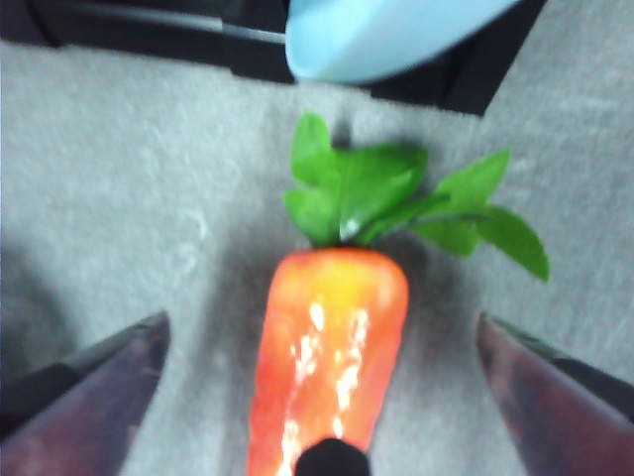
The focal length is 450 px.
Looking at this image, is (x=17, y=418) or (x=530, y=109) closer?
(x=17, y=418)

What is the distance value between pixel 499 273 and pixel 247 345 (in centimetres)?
8.9

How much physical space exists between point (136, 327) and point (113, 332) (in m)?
0.05

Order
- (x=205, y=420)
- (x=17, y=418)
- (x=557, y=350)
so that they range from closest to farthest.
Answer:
(x=17, y=418) < (x=557, y=350) < (x=205, y=420)

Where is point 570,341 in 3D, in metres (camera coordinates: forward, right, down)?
(0.146, 0.079, 0.034)

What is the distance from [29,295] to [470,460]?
0.16 meters

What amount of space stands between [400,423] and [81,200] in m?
0.14

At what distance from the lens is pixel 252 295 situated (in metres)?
0.16

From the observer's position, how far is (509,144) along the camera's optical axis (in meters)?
0.16

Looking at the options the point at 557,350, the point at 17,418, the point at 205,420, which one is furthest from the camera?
the point at 205,420

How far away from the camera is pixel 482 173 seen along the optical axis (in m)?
0.12

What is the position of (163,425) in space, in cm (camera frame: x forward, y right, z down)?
(14.9, -5.4, 6.3)

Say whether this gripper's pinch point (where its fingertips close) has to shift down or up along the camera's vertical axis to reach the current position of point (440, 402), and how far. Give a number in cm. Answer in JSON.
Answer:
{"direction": "down", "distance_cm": 2.8}

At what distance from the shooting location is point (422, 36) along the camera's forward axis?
0.08 metres

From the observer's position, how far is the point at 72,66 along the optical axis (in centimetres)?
17.7

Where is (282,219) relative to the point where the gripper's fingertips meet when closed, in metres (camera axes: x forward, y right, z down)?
(0.027, -0.015, -0.032)

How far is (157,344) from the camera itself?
0.12 m

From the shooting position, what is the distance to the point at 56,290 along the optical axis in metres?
0.16

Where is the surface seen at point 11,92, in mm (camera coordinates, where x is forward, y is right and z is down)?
(177, -124, -57)

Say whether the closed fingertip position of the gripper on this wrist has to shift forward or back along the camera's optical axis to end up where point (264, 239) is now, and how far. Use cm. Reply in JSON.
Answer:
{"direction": "forward", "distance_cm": 2.6}

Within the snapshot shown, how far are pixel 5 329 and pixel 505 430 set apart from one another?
174 millimetres

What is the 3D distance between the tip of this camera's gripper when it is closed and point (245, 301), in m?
0.04

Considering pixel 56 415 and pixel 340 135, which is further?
pixel 340 135

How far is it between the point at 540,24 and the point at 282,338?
0.15 meters

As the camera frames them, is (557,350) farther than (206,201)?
No

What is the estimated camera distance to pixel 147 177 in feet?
0.55

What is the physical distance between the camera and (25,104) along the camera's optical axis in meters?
0.18
